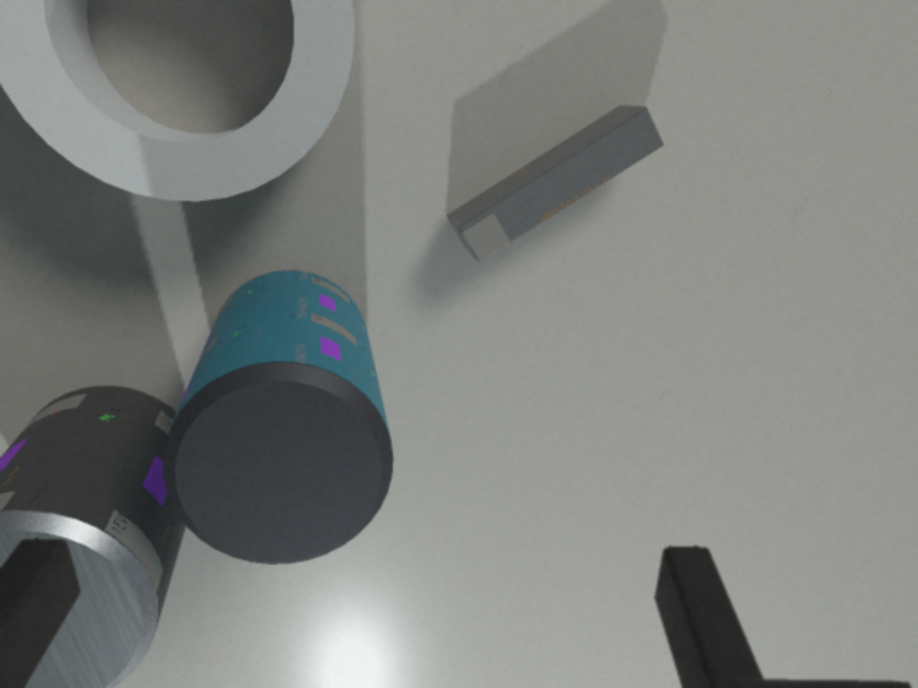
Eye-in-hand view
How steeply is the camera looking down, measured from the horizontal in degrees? 69
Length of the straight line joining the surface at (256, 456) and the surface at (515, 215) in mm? 144
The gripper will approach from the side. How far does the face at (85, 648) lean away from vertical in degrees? 90
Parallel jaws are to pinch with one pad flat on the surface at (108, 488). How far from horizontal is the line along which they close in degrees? 0
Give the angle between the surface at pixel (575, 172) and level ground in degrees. 0
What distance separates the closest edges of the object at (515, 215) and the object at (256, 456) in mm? 53
